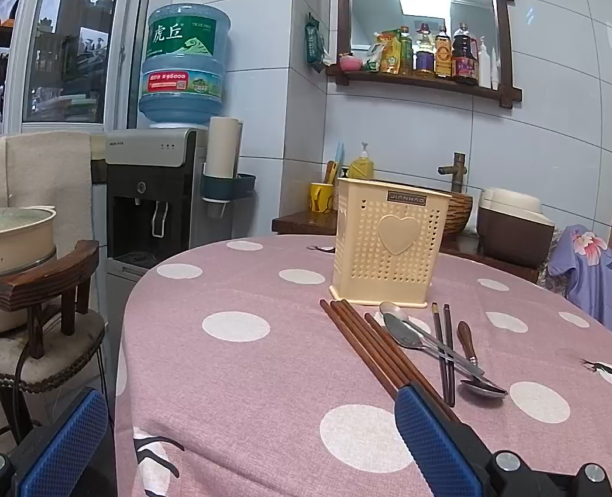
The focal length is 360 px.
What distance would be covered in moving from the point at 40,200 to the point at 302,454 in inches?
37.92

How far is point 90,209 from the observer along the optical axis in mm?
969

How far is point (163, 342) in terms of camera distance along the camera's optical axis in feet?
1.002

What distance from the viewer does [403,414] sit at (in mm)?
104

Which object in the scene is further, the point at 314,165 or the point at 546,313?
the point at 314,165

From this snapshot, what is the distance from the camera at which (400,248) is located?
44.7cm

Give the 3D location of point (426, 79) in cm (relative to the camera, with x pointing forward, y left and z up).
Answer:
(117.7, -46.3, 62.6)

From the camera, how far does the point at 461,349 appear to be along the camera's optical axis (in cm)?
35.9

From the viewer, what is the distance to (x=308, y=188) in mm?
1328

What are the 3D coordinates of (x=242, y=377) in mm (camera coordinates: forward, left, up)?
(272, 49, -103)

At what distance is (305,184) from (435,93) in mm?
644

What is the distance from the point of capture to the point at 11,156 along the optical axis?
670 mm

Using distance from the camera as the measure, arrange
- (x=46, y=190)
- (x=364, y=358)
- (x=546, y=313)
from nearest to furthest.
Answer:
1. (x=364, y=358)
2. (x=546, y=313)
3. (x=46, y=190)

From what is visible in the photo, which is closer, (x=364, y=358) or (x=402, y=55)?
(x=364, y=358)

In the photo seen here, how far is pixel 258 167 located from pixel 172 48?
0.467 m

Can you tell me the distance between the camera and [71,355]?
1.460ft

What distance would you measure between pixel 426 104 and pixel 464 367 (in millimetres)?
1226

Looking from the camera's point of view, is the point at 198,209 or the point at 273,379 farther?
the point at 198,209

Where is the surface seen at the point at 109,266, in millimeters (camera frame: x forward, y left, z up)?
(1025, 626, -47)

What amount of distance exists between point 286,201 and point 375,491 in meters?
1.040

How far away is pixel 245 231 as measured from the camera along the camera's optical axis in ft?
3.887

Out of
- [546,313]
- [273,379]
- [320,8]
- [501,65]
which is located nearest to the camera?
[273,379]

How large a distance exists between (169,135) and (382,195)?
67.3 centimetres
